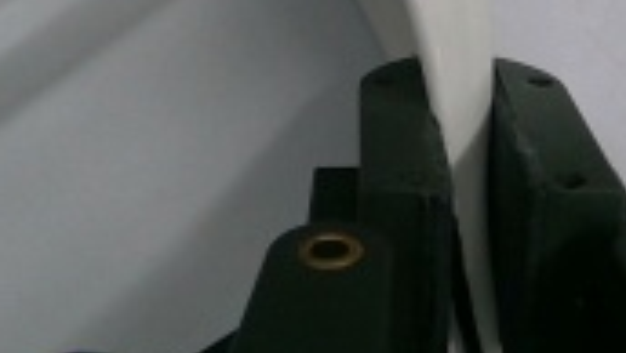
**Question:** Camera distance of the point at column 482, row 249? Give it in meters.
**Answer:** ~0.087 meters.

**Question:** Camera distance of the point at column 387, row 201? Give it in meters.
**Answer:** ~0.075 meters.

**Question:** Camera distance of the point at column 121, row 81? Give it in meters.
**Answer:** ~0.118 meters.

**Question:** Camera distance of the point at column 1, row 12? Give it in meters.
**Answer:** ~0.120 meters.

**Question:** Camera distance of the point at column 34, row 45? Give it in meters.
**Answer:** ~0.119 meters.

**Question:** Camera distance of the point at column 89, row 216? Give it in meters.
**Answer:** ~0.111 meters.

